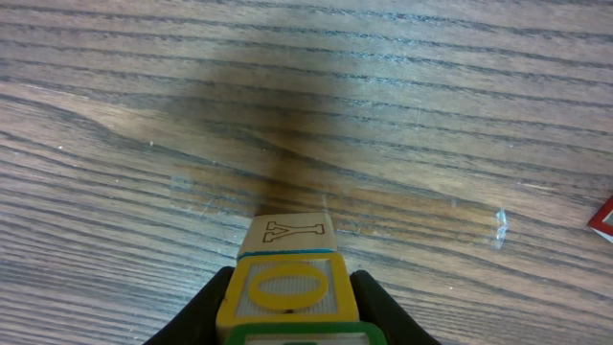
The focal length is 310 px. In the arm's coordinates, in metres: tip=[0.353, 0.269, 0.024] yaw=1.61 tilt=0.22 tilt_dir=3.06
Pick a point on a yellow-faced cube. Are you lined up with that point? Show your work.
Yellow-faced cube: at (288, 287)
Where the gripper would land: (302, 244)
Offset right in the image: about -0.004 m
Offset up in the image: about 0.012 m (measured in the arm's xy plane; from this camera angle, the point appears below the landing spot)
Image right, in the arm's axes = (cos(yaw), sin(yaw)) = (cos(1.61), sin(1.61)) = (-0.039, 0.999)
Image up, in the arm's axes = (-sin(yaw), cos(yaw)) = (-0.999, -0.039)
Move = offset right * image right + offset up * image up = -0.004 * (-0.039, 0.999) + 0.012 * (-0.999, -0.039) = (-0.012, -0.004) m
Target = tip + move = (0.353, 0.269) + (-0.012, -0.004) = (0.341, 0.265) m
Length of the move = sqrt((-0.012)^2 + (-0.004)^2) = 0.013 m
Lined up (within 0.02 m)? 0.013 < 0.02, so yes
